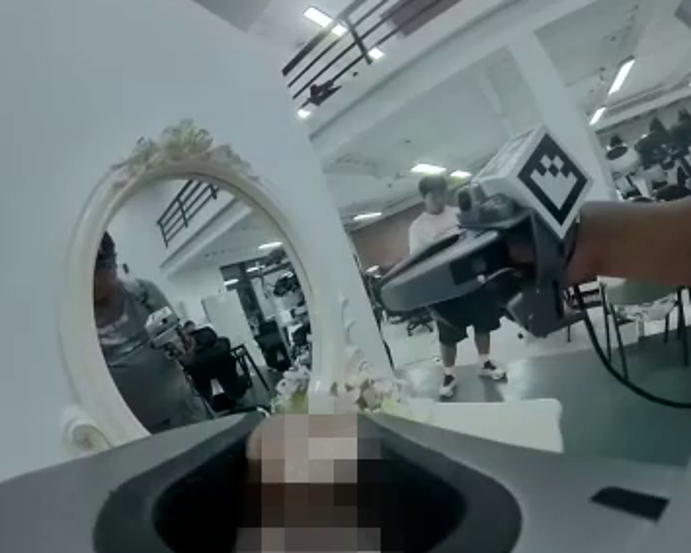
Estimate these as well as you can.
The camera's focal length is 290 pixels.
Relative to the camera, the spot at [446, 61] sits at a depth of 198.6 cm.
Measured from the camera, the spot at [365, 354] is 75.0 cm away.
The range from the camera to the spot at [533, 204] is 19.8 cm.
Of the spot at [508, 182] and the spot at [387, 202], the more remote from the camera is the spot at [387, 202].
In camera coordinates, the spot at [520, 364] has a depth of 232.0 cm.
From the lens, the spot at [545, 225] is about 20.1 cm away.
The straight-line distance between the spot at [508, 182] and the spot at [533, 204] is 2.4 cm.
